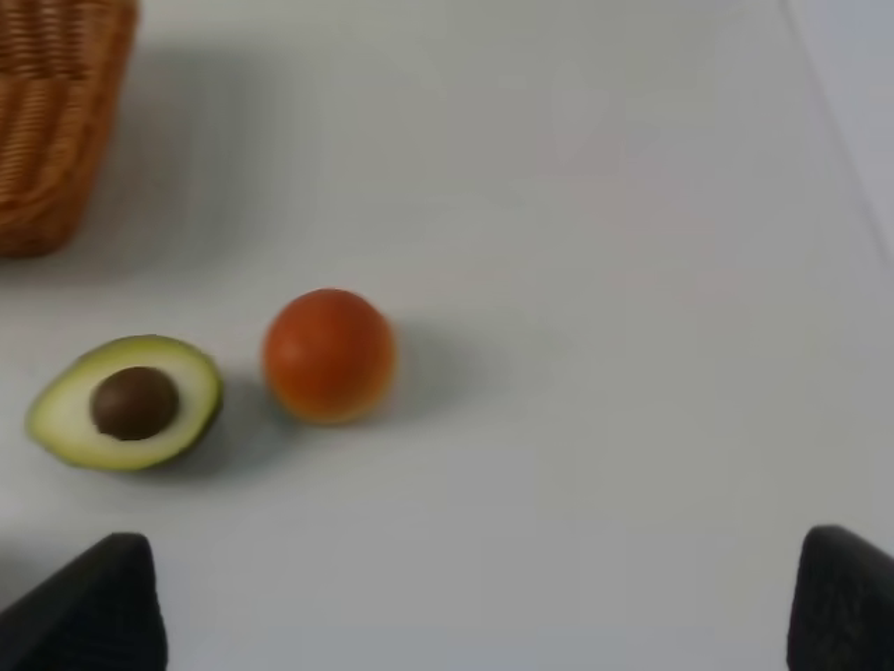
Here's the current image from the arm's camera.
Operator: check: width of the orange-red round fruit at (328,355) < 100 millimeters?
Robot: Yes
Operator: Verify: width of the halved avocado at (126,403) > 120 millimeters?
Robot: No
Operator: distance from camera to the halved avocado at (126,403) (mm)? Reply in plain English.
Robot: Maybe 382 millimeters.
